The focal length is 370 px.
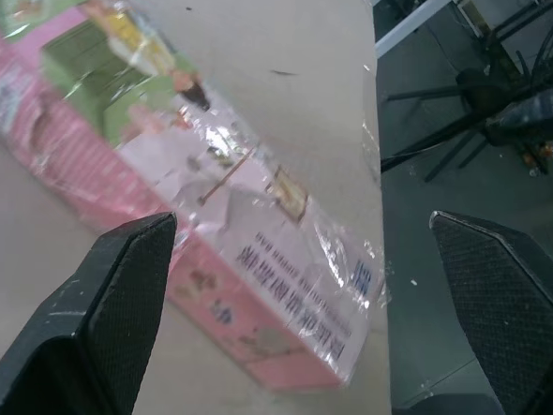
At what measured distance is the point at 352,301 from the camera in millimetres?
162

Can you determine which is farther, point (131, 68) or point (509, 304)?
point (131, 68)

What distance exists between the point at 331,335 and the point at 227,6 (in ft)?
0.799

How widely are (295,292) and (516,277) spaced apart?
87mm

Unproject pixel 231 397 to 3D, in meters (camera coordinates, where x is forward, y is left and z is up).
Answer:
(0.154, 0.019, -0.080)

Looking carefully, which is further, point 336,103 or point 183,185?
point 336,103

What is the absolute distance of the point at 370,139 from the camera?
31.6cm

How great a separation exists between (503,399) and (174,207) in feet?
0.349

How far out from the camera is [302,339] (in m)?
0.139

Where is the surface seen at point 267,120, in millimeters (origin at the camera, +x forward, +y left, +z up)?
(243, 6, 57)

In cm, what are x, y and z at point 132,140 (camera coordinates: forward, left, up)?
(13.0, 5.1, 2.4)

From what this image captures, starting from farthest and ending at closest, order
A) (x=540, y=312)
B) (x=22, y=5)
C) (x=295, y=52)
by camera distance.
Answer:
1. (x=295, y=52)
2. (x=22, y=5)
3. (x=540, y=312)

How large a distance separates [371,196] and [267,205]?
0.483ft

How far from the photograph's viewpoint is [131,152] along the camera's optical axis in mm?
128

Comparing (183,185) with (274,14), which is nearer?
(183,185)

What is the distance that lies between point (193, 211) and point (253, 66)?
0.531ft

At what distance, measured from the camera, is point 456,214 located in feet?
0.315

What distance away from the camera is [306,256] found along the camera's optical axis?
0.155 metres

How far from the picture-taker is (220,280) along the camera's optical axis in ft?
0.454

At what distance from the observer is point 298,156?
0.808 ft

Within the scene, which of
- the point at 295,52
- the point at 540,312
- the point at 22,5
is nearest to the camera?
the point at 540,312

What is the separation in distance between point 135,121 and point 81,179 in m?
0.031

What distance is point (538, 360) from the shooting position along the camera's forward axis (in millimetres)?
63
